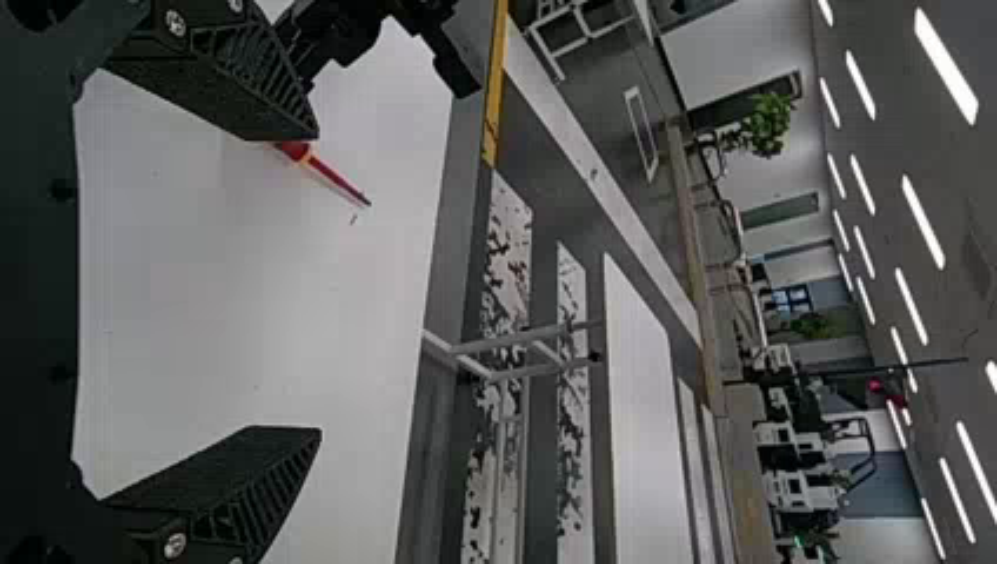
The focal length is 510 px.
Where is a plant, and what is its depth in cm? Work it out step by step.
Position in the image: (753, 137)
Edge pixels: (750, 152), (764, 95)
Size in the image = √((764 - 750)² + (152 - 95)²) = 59 px
True size ≈ 86.3 cm
Depth = focal length × true size / size in the image = 510 × 86.3 / 59 = 746.0 cm
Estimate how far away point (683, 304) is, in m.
6.003
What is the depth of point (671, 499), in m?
1.400
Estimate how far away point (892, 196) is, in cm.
649.7
